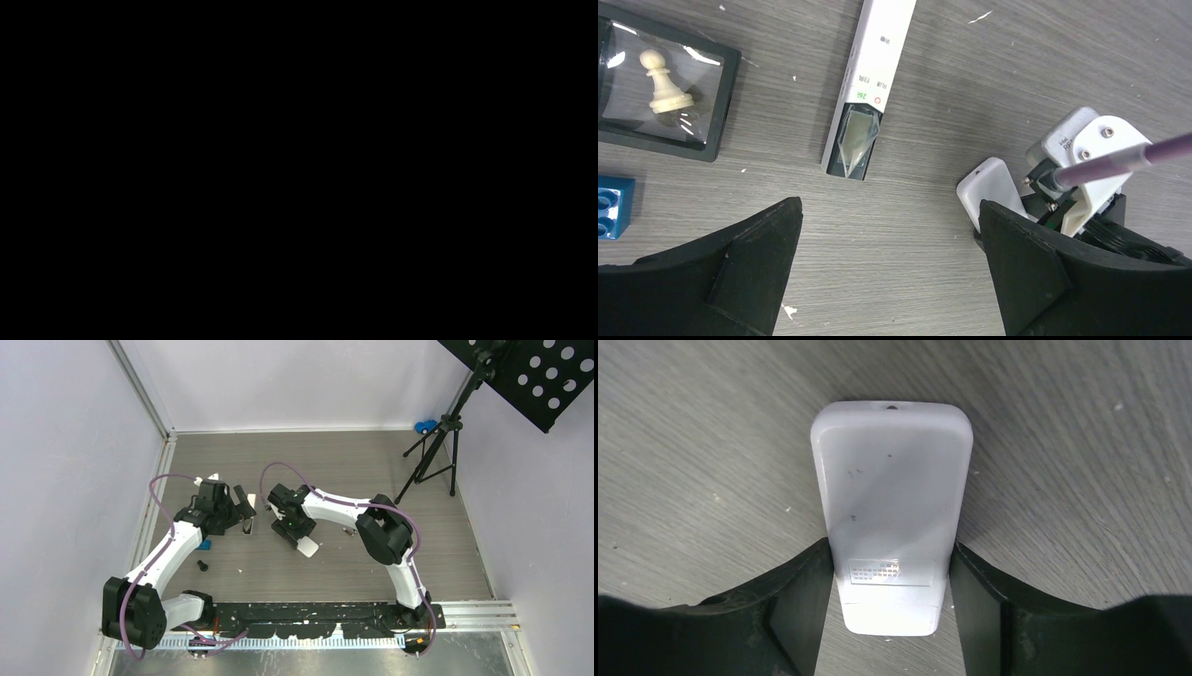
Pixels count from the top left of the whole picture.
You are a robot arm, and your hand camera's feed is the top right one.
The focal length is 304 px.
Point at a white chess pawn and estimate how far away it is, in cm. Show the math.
Pixel: (663, 85)
Endpoints: (659, 53), (672, 109)
Size in the image = √((672 - 659)² + (109 - 53)²) = 57 px
Real size ≈ 3.0 cm
Distance = focal length × real size / size in the image = 304 × 3.0 / 57 = 16.0 cm
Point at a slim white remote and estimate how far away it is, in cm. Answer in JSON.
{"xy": [868, 90], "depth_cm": 20.3}
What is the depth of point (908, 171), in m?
0.26
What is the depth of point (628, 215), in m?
0.18
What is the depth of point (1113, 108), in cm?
35.2
